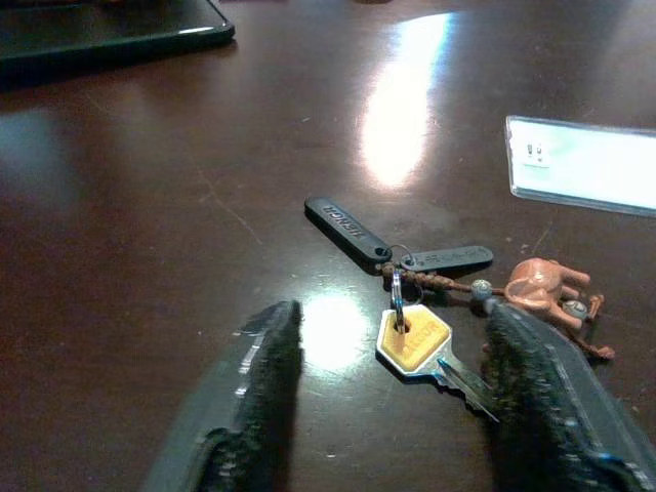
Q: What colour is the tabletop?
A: Dark brown
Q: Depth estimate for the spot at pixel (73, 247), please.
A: 0.153 m.
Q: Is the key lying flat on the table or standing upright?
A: The key is lying flat on the table.
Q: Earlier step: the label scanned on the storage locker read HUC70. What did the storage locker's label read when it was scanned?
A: HUC70
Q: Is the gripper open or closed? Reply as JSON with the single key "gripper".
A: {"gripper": "open"}
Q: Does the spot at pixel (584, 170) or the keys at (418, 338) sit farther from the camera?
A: The spot at pixel (584, 170).
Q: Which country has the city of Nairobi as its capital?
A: Nairobi is the capital of Kenya.
